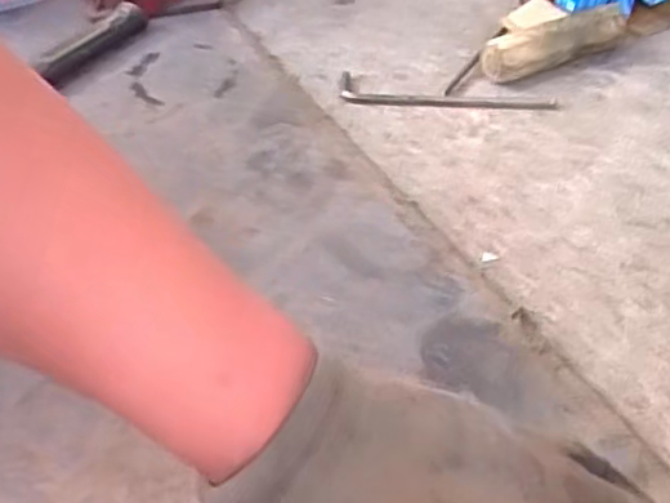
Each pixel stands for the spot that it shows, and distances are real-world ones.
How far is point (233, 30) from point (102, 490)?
1.731ft

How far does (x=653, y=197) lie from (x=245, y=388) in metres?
0.537

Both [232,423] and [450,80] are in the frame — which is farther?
[450,80]

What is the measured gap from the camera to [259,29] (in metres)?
0.899

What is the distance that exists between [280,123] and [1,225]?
532 millimetres

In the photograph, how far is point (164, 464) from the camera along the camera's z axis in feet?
1.766

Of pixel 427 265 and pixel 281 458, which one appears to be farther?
pixel 427 265

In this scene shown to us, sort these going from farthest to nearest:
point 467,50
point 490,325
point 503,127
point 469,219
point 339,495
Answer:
point 467,50 → point 503,127 → point 469,219 → point 490,325 → point 339,495

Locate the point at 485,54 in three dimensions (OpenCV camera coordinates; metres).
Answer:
(0.147, -0.193, 0.813)

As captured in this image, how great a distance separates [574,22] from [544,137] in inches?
5.45

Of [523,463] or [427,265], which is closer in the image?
[523,463]

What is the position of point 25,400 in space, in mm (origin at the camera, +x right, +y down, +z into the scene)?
(-220, 106, 576)

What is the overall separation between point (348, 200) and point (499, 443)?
0.419 m

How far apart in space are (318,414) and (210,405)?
0.038 m

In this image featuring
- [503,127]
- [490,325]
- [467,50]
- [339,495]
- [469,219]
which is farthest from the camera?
[467,50]

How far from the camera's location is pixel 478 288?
2.087ft

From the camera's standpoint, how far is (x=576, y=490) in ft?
0.987

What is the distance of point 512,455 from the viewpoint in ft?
0.980

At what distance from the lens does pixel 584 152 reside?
0.750 metres

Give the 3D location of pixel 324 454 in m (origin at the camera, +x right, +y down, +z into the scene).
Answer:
(-0.004, 0.069, 0.278)

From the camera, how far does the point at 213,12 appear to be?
902 millimetres

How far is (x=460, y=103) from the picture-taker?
797 mm

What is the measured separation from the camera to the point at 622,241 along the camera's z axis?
67.7cm
